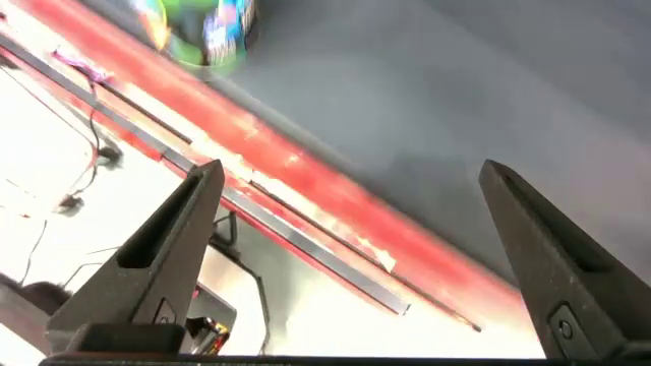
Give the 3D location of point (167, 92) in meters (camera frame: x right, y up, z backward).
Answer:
(-0.101, 0.059, -0.218)

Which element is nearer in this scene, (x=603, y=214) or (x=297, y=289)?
(x=603, y=214)

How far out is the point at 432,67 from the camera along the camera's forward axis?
0.23 meters

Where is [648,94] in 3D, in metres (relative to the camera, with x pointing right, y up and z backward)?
(0.243, 0.065, -0.246)

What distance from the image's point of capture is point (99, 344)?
0.06 m

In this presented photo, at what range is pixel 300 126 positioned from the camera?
0.685ft

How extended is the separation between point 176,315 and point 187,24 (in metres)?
0.15

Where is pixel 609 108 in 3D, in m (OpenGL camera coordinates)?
(0.209, 0.054, -0.240)

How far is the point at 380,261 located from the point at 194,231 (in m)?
0.14

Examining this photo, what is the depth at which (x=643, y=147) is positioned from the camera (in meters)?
0.23

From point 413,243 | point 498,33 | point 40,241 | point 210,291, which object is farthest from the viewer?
point 40,241

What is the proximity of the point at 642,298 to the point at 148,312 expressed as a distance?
0.10 m

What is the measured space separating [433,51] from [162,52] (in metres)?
0.19

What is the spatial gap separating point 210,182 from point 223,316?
84.7cm

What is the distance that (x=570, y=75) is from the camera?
24.3cm

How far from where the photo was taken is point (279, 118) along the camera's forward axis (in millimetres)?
208

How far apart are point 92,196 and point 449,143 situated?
47.56 inches

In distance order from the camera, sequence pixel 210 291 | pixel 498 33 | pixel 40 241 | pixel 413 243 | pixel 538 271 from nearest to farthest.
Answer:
pixel 538 271, pixel 413 243, pixel 498 33, pixel 210 291, pixel 40 241

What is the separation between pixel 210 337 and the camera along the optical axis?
874 mm

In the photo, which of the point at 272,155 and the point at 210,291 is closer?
the point at 272,155

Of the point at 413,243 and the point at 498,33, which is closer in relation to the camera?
the point at 413,243

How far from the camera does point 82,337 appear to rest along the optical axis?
61 millimetres

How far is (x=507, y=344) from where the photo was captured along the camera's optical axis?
20.9 centimetres
